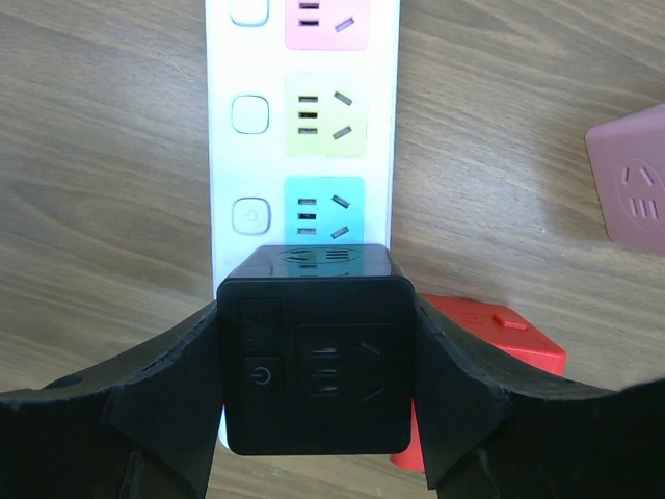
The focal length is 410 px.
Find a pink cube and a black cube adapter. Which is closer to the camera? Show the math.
Pink cube: pixel (627, 146), depth ≈ 16.4 cm
Black cube adapter: pixel (317, 319), depth ≈ 11.9 cm
Depths: 11.9 < 16.4
Closer to the camera: black cube adapter
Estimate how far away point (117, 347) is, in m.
0.22
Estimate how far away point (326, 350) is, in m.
0.12
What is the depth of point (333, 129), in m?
0.16
